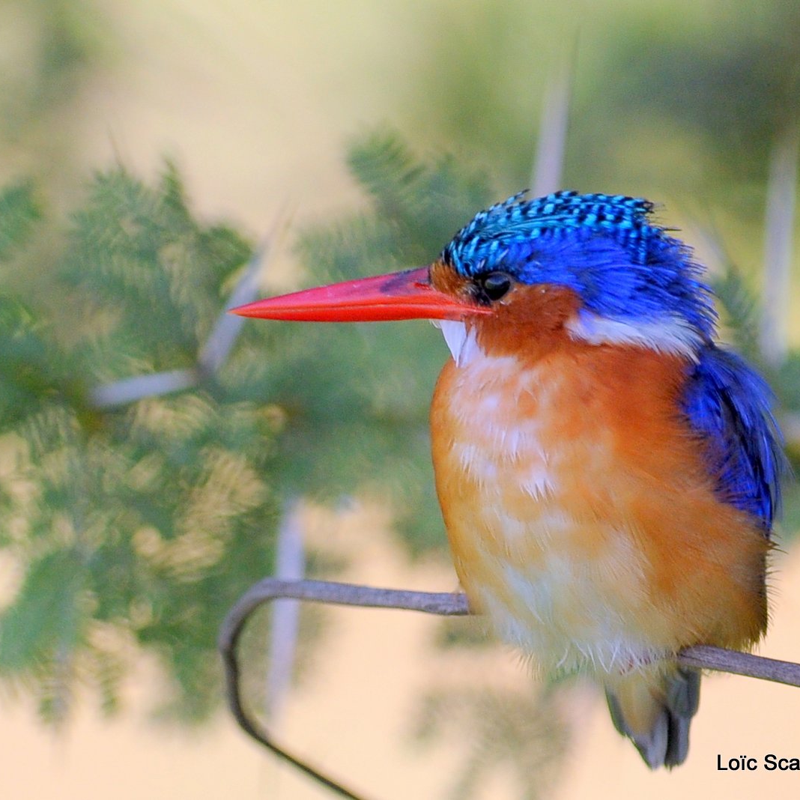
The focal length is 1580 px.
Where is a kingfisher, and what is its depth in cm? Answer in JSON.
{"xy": [589, 444], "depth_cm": 23.0}
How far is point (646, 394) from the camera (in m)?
0.233
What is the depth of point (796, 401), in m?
0.324
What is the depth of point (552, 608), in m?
0.238
